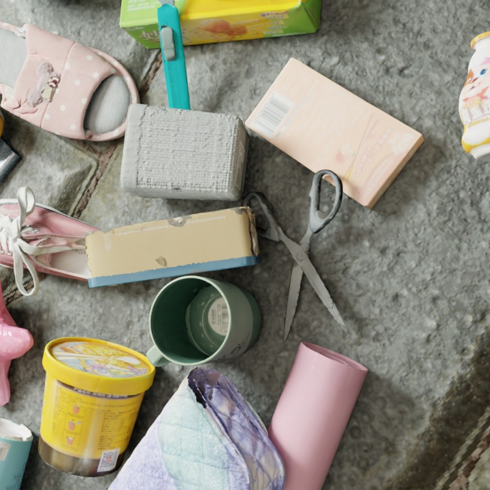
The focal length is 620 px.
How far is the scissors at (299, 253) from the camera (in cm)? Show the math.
Edges: (246, 195), (289, 334)
Actual size across the view: about 14.5 cm
Size in pixels = sqrt((289 - 246)^2 + (334 - 195)^2) = 145 px
Distance = focal length * actual size / size in pixels = 620 * 14.5 / 145 = 62.0 cm
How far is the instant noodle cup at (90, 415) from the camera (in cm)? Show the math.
Edges: (94, 338), (94, 476)
Actual size across the view: about 14.7 cm
Size in pixels = 476 - 338 = 138 px
Distance = focal length * actual size / size in pixels = 620 * 14.7 / 138 = 66.0 cm
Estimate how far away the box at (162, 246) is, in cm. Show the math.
Edges: (87, 260), (256, 234)
Actual size across the view: about 17.2 cm
Size in pixels = sqrt((256 - 87)^2 + (260 - 234)^2) = 171 px
Distance = focal length * actual size / size in pixels = 620 * 17.2 / 171 = 62.4 cm
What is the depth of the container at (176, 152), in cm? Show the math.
Edges: (122, 152), (247, 152)
Actual size across the view: about 12.9 cm
Size in pixels = 247 - 122 = 125 px
Distance = focal length * actual size / size in pixels = 620 * 12.9 / 125 = 64.0 cm
